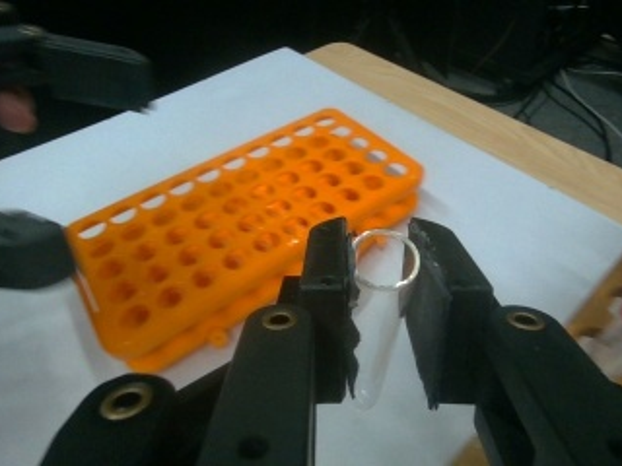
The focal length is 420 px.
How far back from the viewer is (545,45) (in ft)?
4.830

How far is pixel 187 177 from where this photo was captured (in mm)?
332

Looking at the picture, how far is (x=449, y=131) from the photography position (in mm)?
454

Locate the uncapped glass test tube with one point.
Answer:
(376, 321)

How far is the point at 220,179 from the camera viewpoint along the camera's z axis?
32.4cm

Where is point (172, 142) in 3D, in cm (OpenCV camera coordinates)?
(-14.5, -9.5, 45.1)

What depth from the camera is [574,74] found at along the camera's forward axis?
64.42 inches

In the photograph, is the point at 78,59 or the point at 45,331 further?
the point at 45,331

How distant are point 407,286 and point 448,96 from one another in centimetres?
47.4

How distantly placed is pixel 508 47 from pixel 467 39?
0.140 m

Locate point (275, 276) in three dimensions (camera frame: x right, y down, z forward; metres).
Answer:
(-0.024, 0.030, 0.290)

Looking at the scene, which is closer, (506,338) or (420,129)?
(506,338)

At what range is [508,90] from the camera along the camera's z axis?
154.4 cm

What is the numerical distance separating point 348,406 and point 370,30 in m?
1.499

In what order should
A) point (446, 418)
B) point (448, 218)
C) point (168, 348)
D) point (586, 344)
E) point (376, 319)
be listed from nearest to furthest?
point (376, 319) → point (586, 344) → point (446, 418) → point (168, 348) → point (448, 218)

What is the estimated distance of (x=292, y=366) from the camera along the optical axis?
0.198ft

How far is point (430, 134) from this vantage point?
1.376 feet
